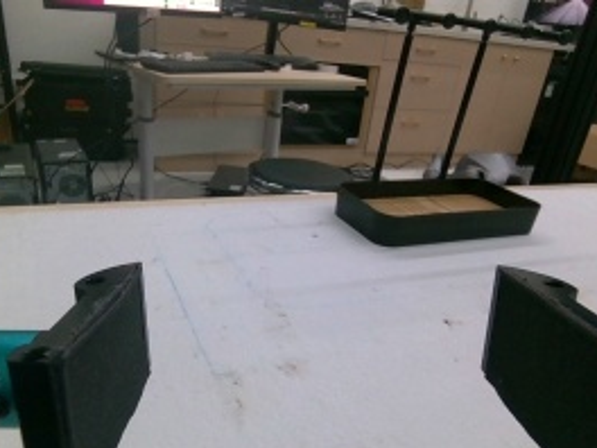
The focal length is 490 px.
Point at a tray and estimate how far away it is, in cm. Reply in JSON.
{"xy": [414, 220], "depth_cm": 44.3}
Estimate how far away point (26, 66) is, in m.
2.460
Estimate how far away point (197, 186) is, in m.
2.518
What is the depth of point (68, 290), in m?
0.334
